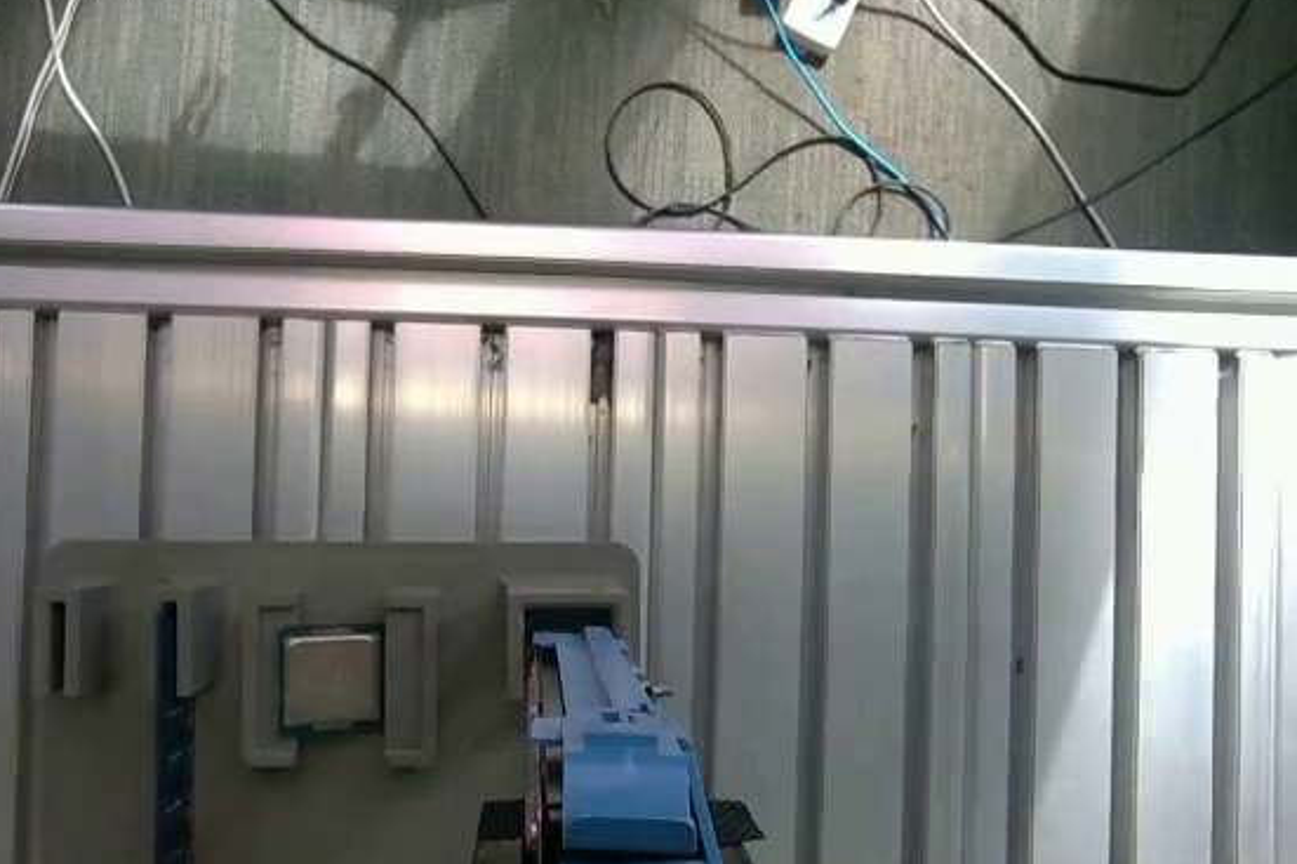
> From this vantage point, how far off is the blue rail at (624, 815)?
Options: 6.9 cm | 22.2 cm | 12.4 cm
12.4 cm
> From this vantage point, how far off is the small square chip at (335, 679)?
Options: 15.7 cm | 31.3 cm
31.3 cm
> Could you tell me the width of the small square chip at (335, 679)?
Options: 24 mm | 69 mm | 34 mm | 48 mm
34 mm
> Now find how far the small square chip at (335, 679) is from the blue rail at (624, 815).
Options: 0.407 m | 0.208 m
0.208 m
